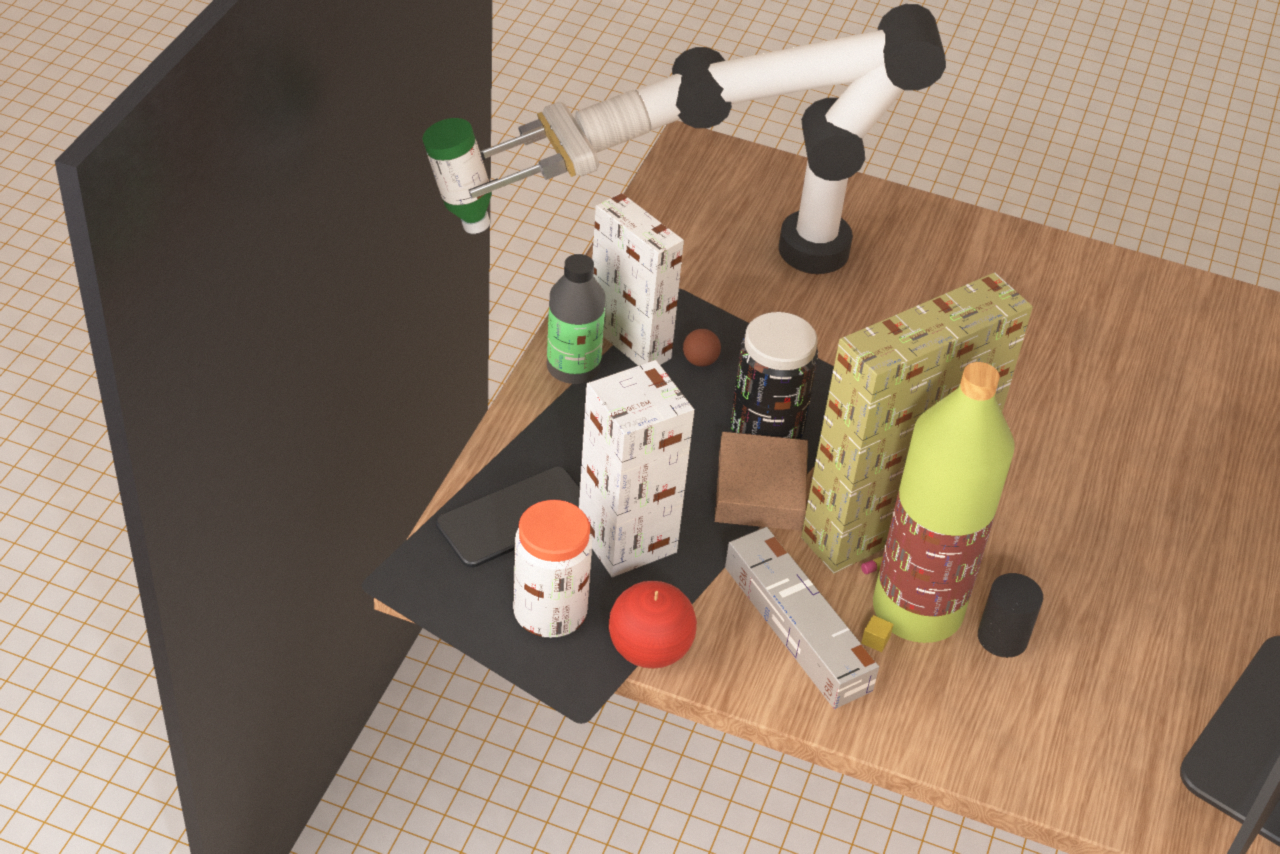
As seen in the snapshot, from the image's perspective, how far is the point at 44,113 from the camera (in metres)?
3.65

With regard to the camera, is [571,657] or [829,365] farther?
[829,365]

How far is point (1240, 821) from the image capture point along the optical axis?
167.8 centimetres

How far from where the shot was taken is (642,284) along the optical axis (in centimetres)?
195.0

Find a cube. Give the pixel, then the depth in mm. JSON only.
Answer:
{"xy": [877, 633], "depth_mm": 1775}

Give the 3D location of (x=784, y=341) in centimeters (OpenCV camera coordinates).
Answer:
(14.2, -8.4, 187.7)

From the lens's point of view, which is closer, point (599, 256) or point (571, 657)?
point (571, 657)

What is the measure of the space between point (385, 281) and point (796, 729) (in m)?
0.83

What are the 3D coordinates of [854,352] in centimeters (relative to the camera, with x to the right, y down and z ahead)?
(18.7, -6.5, 167.1)

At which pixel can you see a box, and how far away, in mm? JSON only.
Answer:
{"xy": [637, 279], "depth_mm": 1953}

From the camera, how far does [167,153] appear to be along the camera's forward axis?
1668mm

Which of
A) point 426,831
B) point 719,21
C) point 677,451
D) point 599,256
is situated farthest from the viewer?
point 719,21

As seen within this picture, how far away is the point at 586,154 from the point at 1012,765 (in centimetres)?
78.4

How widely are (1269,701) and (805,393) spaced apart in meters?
0.52

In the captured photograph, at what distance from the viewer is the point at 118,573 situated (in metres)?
2.90

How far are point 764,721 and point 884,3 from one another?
2.68 m

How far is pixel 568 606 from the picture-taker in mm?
1739

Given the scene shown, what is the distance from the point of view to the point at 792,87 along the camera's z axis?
6.686 ft

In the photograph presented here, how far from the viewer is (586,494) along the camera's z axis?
181.6cm
